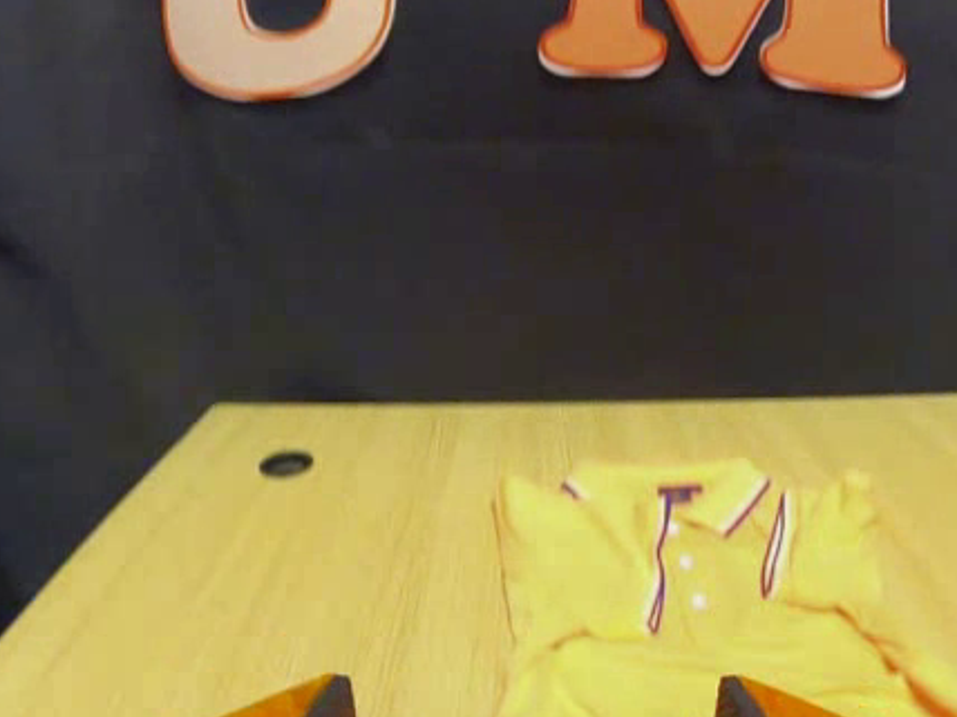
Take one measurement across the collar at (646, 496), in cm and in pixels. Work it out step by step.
Real size: about 16.2 cm
Opposite edges: (578, 496), (770, 496)
Size in pixels = 770 - 578 = 192 px
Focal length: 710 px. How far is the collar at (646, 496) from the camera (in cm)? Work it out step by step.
Depth = focal length * real size / size in pixels = 710 * 16.2 / 192 = 59.9 cm
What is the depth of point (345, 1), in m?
0.590
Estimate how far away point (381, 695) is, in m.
0.386
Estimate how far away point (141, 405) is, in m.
0.783
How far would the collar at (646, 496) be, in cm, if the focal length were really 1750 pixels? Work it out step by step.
Depth = focal length * real size / size in pixels = 1750 * 16.2 / 192 = 147.7 cm
